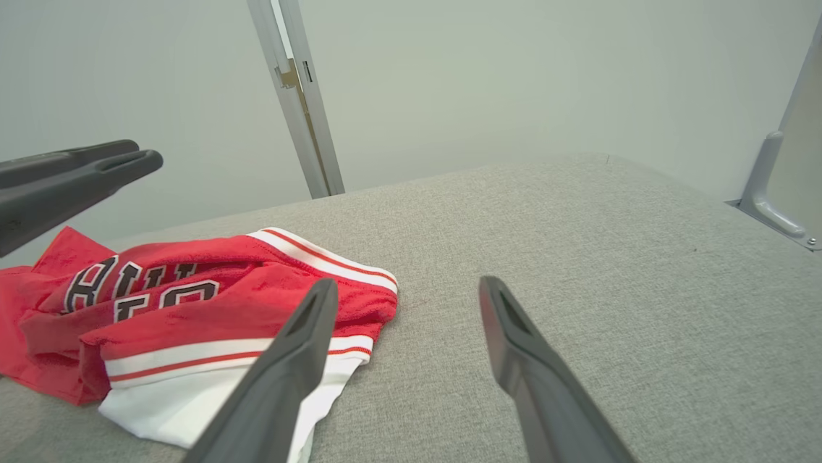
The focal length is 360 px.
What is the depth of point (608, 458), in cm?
6.1
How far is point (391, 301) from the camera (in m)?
0.246
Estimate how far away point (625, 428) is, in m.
0.176
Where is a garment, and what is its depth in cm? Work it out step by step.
Position in the image: (137, 328)
Opposite edges: (125, 428), (200, 240)
Apparent size = √((200 - 125)² + (428 - 240)²) = 202 px
Physical size ≈ 12.1 cm
Distance from the camera = focal length × physical size / apparent size = 360 × 12.1 / 202 = 21.6 cm
